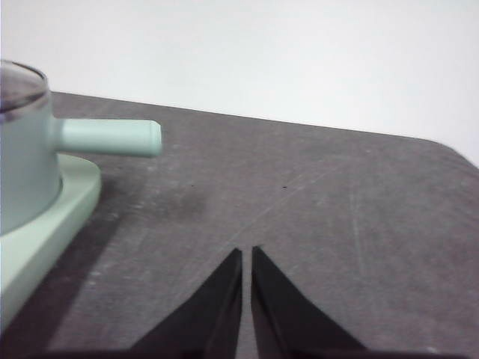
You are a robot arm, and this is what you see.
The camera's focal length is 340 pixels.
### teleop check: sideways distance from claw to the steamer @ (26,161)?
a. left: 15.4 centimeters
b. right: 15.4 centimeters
a

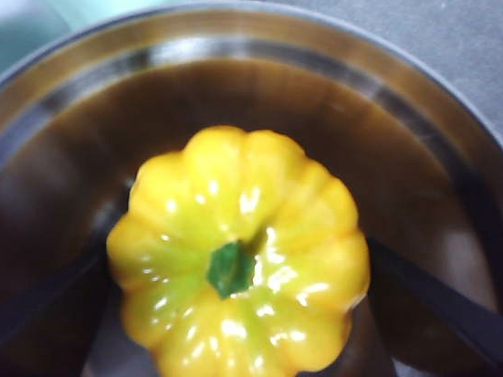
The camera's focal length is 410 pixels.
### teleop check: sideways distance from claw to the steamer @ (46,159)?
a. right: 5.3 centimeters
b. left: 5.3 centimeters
b

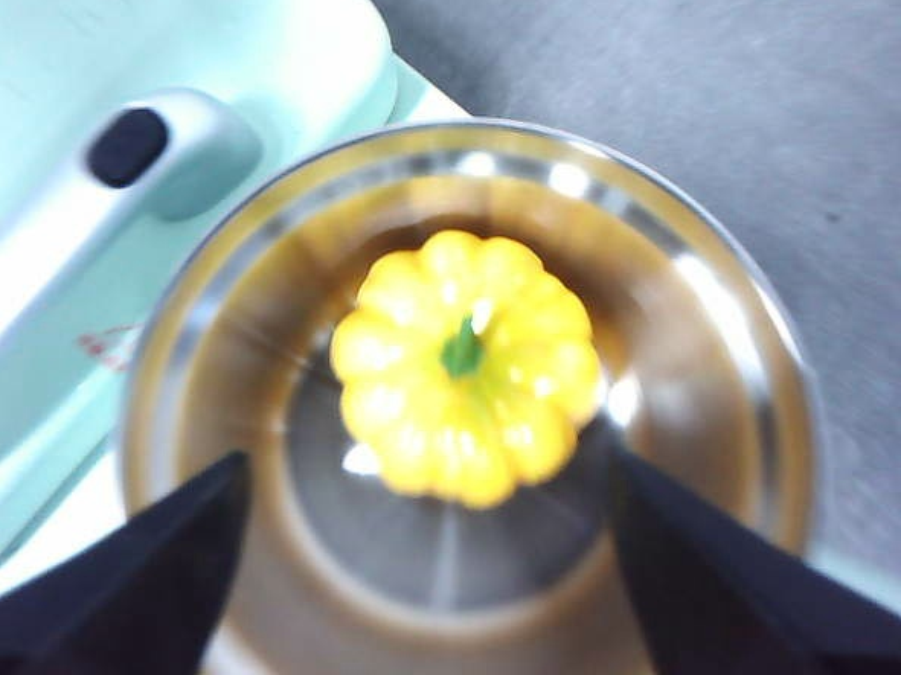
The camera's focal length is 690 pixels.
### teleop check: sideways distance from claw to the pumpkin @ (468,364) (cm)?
Right: 1.1 centimeters

